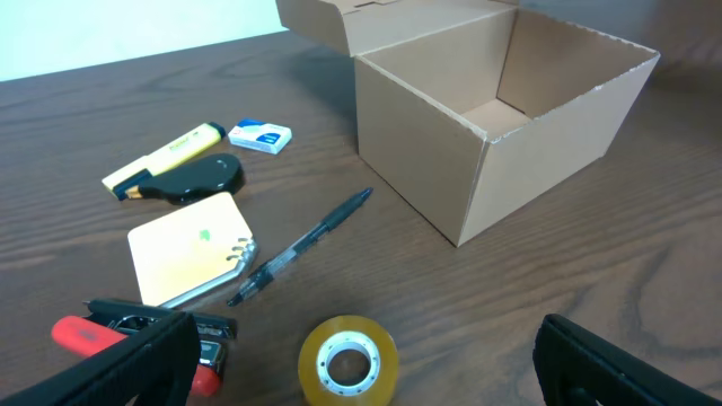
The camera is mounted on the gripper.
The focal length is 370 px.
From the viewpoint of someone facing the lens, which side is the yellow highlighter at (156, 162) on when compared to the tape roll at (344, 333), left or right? Right.
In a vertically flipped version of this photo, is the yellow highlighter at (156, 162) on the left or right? Left.
